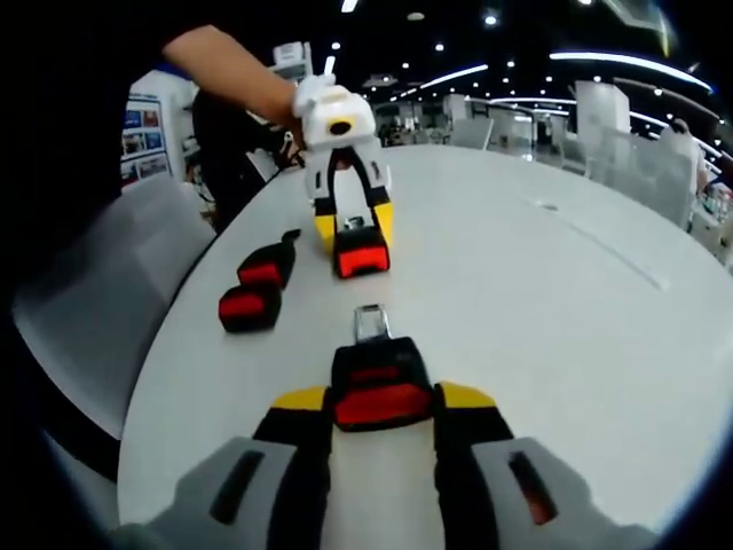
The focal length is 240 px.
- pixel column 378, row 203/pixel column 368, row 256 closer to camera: Pixel column 368, row 256.
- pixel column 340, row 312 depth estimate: 19.4 cm.
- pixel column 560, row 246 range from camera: 23.8 cm.
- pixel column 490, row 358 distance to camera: 13.9 cm.
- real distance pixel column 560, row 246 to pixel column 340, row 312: 27.6 cm.
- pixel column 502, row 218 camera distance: 31.5 cm.
